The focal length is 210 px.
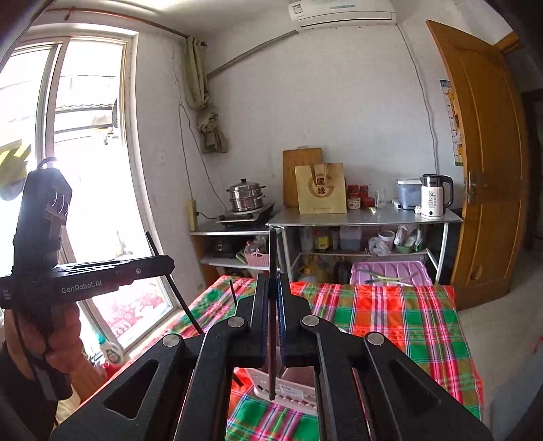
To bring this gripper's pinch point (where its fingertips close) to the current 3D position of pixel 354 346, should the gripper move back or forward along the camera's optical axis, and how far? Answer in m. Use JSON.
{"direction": "back", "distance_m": 0.064}

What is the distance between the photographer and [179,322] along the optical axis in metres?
0.525

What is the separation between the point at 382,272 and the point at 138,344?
178.3 centimetres

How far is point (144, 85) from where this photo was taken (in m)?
1.022

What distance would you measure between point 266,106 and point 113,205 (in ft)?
8.337

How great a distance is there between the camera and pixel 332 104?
4.308ft

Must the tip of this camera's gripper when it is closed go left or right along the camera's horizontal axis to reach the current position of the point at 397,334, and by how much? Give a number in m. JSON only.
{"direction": "right", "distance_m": 0.289}

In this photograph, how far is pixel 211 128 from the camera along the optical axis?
1608 millimetres

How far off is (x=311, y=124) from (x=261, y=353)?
162.6 centimetres

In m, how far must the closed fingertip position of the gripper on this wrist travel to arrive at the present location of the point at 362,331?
0.409

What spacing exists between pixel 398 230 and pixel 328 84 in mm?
1188

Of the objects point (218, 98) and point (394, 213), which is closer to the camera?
point (394, 213)

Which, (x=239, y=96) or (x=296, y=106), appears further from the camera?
(x=239, y=96)

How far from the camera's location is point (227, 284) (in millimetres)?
708

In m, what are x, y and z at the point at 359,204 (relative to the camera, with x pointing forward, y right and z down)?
(1.330, 0.609, -0.158)

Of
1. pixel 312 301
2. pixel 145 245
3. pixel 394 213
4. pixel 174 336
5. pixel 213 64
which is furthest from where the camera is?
pixel 213 64

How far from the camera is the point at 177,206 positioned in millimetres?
1426

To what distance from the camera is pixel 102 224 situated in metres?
2.525

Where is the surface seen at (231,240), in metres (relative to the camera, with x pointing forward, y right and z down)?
(1.599, -0.296, 0.096)

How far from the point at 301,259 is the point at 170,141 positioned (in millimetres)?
1346

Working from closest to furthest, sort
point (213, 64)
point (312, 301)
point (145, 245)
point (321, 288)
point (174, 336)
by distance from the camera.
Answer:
point (174, 336)
point (312, 301)
point (321, 288)
point (145, 245)
point (213, 64)

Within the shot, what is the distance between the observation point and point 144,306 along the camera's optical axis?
1.674 metres

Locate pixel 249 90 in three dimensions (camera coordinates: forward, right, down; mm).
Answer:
(1490, -169, -1159)

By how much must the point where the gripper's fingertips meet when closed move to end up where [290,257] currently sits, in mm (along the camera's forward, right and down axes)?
(1258, 138, 165)

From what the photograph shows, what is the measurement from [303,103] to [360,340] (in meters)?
1.671

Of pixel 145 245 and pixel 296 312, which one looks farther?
pixel 145 245

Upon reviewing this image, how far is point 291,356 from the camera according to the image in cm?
6.7
